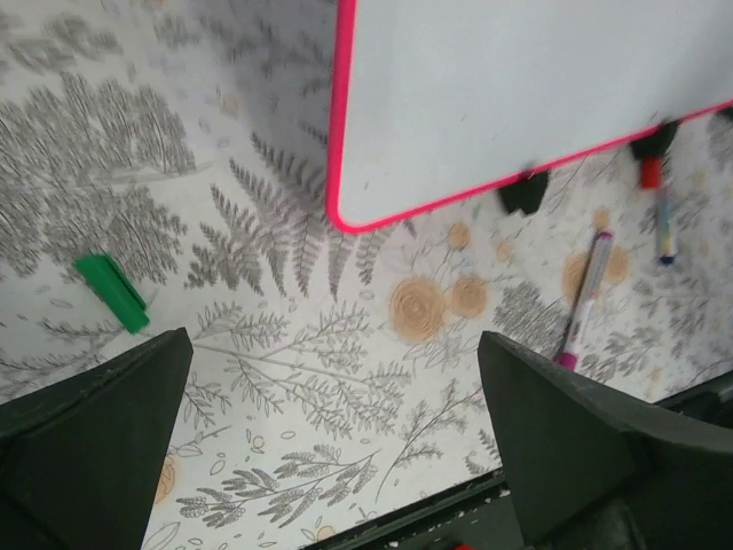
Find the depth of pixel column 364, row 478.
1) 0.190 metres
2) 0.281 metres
2) 0.281 metres
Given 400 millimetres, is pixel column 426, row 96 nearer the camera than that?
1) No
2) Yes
2) Yes
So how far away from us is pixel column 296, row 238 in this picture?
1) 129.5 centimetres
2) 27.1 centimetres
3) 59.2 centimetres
2) 27.1 centimetres
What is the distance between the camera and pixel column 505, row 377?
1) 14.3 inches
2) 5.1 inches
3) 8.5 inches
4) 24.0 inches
2) 5.1 inches
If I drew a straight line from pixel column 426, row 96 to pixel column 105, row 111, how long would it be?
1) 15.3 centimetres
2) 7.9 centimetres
1) 15.3 centimetres
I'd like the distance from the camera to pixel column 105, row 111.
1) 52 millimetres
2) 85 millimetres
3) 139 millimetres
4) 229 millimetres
4) 229 millimetres
